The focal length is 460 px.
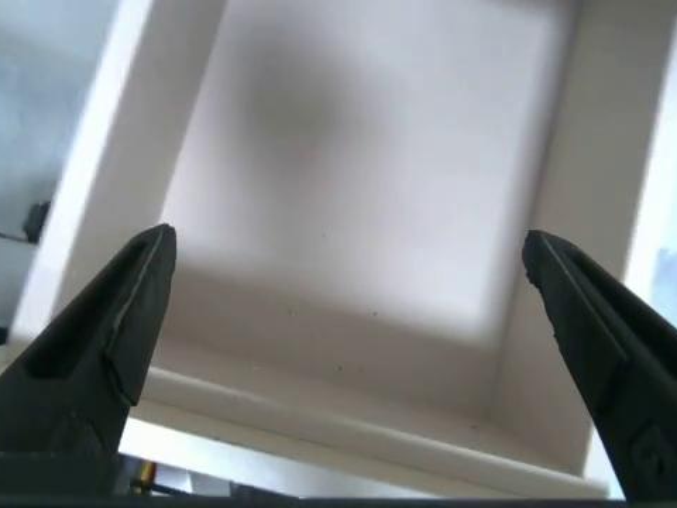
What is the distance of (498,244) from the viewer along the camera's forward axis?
0.428 meters

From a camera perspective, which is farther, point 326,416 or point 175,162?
point 175,162

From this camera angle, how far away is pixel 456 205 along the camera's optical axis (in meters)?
0.430

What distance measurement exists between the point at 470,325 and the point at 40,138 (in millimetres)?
724

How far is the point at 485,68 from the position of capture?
435 mm

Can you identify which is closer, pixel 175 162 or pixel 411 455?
pixel 411 455

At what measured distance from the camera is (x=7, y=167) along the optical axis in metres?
0.724

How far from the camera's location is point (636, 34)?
1.082 ft

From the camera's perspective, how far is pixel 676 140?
0.946ft

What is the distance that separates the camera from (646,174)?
28.9 cm

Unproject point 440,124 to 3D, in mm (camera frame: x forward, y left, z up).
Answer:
(432, -94, 120)

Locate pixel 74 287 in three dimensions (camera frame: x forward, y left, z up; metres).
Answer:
(0.269, 0.158, -0.020)

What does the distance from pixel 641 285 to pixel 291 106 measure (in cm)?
30.2

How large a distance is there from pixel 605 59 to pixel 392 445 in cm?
32.9

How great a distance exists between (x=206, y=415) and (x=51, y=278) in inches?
4.56

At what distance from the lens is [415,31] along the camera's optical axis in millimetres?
430

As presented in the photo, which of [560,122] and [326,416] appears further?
[560,122]

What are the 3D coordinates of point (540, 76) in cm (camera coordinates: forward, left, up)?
(44.4, -19.1, 16.8)

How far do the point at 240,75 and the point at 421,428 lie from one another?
324 mm

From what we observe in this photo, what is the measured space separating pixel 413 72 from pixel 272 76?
0.129 m

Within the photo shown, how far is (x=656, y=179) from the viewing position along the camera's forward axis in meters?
0.288
